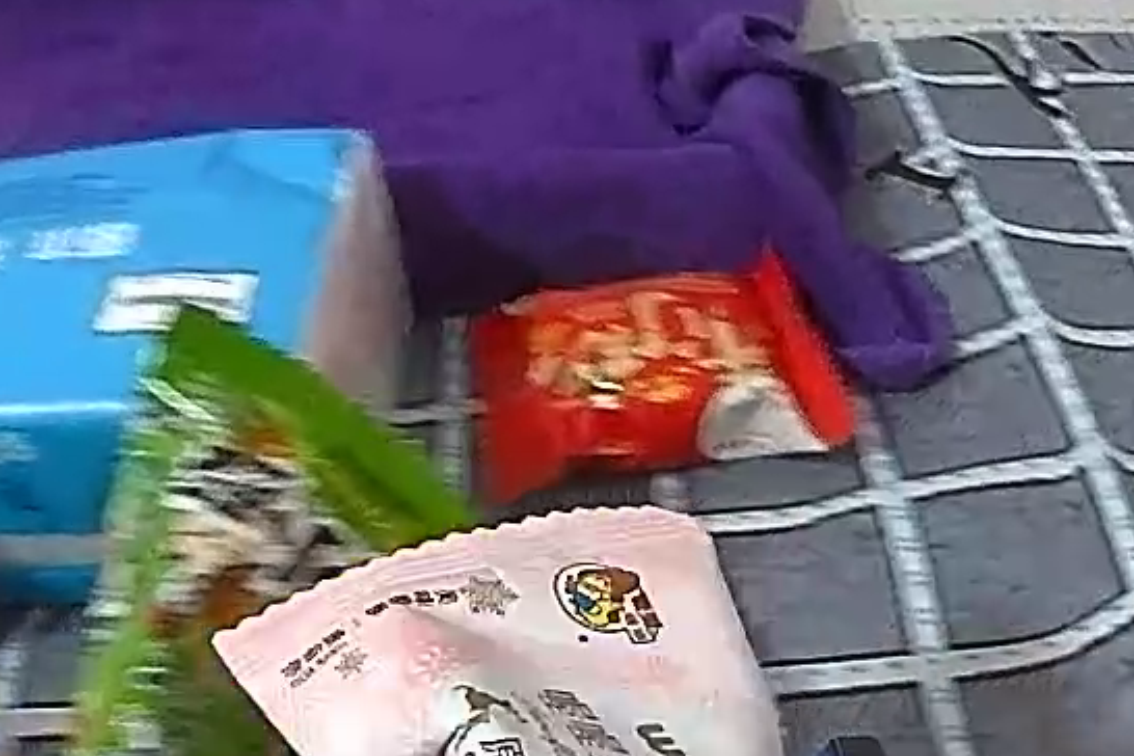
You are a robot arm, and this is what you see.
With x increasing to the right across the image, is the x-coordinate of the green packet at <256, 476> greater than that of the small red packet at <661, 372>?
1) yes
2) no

2

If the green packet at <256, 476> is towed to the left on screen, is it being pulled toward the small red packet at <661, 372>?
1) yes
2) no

2

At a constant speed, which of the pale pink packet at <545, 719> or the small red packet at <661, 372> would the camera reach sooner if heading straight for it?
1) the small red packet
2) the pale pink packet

2

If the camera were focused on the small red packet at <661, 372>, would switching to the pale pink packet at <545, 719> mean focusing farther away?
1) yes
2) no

2

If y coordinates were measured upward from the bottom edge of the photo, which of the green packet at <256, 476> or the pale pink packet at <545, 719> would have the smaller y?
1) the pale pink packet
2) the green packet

1

